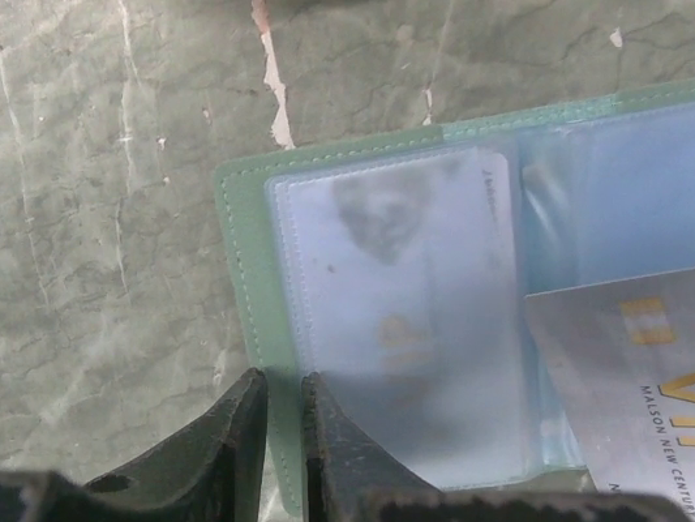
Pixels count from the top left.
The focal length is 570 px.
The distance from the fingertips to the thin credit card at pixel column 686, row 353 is 9.3 centimeters.
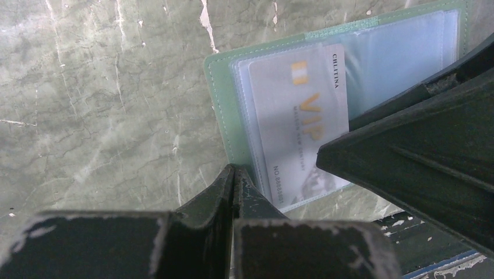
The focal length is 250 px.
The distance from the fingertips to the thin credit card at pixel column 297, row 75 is 6.4 centimeters.
